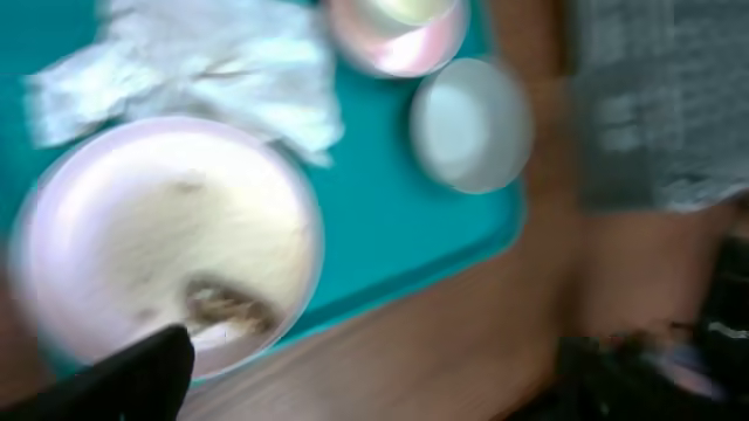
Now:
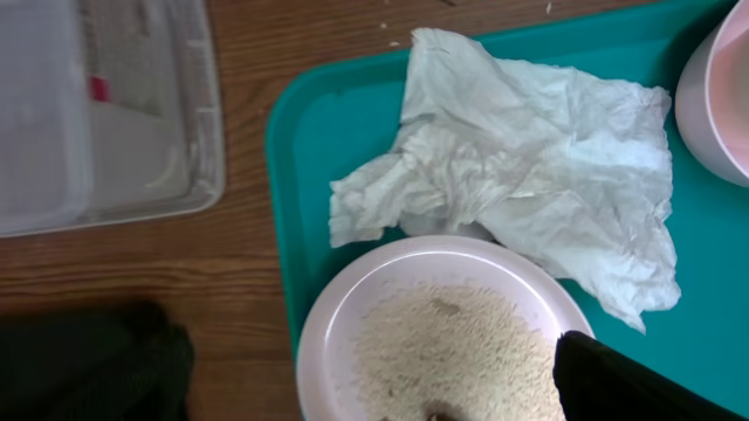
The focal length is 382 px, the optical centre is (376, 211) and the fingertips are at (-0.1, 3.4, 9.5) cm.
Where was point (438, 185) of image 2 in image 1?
[156, 67]
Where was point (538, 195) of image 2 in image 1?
[239, 72]
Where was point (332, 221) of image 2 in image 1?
[43, 118]
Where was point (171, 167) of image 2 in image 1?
out of view
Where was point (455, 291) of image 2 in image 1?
[196, 172]
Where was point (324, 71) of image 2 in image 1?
out of view
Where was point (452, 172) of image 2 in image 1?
[167, 52]
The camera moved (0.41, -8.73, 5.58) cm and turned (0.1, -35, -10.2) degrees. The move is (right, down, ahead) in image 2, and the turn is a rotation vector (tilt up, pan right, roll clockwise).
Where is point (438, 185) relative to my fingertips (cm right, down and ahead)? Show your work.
In image 1: (156, 67)
Lens distortion: small
With the camera's turn undone = (156, 67) rotated by (-0.1, 35, 10.2) degrees = (434, 71)
Disparity in y = 71 - 185 = -114 px
Pixels from centre = 71 - 211 = -140 px
Depth = (focal length × move down - pixels from centre × move ahead) / disparity = (382 × (-8.73) - (-140) × 5.58) / (-114) = (-3334.86 - (-781.2)) / (-114) = -2553.66 / (-114) = 22.4 cm
Right of the camera = (x - centre x) × depth / focal length = (438 - 376) × 22.4 / 382 = 3.6 cm
Down from the camera = (y - centre y) × depth / focal length = (185 - 211) × 22.4 / 382 = -1.5 cm
From the fingertips = (right, down, depth) - fingertips = (3.6, -1.5, 22.4) - (-0.1, 3.4, 9.5) = (3.7, -4.9, 12.9) cm
Between the fingers? no
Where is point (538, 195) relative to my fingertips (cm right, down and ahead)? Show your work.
In image 1: (239, 72)
Lens distortion: small
With the camera's turn undone = (239, 72) rotated by (-0.1, 35, 10.2) degrees = (506, 73)
Disparity in y = 73 - 195 = -122 px
Pixels from centre = 73 - 211 = -138 px
Depth = (focal length × move down - pixels from centre × move ahead) / disparity = (382 × (-8.73) - (-138) × 5.58) / (-122) = (-3334.86 - (-770.04)) / (-122) = -2564.82 / (-122) = 21.0 cm
Right of the camera = (x - centre x) × depth / focal length = (538 - 376) × 21.0 / 382 = 8.9 cm
Down from the camera = (y - centre y) × depth / focal length = (195 - 211) × 21.0 / 382 = -0.9 cm
From the fingertips = (right, down, depth) - fingertips = (8.9, -0.9, 21.0) - (-0.1, 3.4, 9.5) = (9.0, -4.3, 11.5) cm
Between the fingers? no
